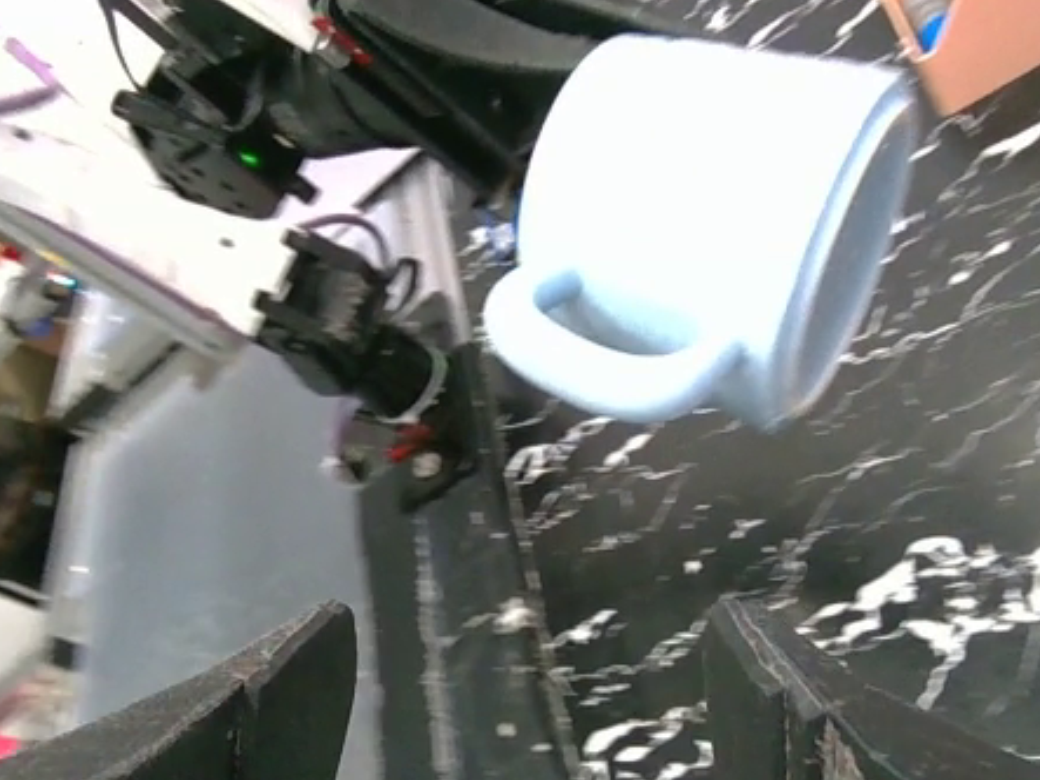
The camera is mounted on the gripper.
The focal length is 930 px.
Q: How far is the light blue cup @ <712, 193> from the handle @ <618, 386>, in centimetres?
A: 5.5
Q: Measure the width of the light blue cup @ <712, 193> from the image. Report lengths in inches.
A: 4.1
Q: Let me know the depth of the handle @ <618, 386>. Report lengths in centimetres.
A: 22.4
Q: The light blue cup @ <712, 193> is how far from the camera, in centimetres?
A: 23.0
